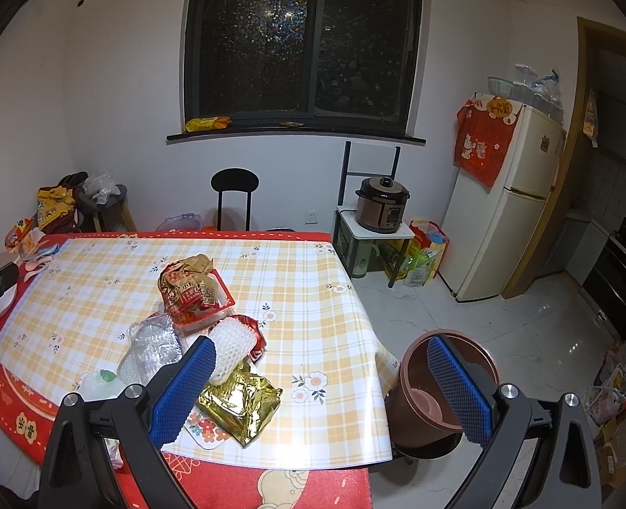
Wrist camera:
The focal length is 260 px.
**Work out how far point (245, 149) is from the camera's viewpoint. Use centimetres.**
approx. 139.3 centimetres

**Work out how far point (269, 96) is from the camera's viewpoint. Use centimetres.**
approx. 133.9 centimetres

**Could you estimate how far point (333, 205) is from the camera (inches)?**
approx. 68.0 inches

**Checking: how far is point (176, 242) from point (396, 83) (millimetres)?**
approx. 1623 millimetres

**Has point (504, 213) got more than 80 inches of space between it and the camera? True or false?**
false

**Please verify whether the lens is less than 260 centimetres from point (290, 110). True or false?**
true

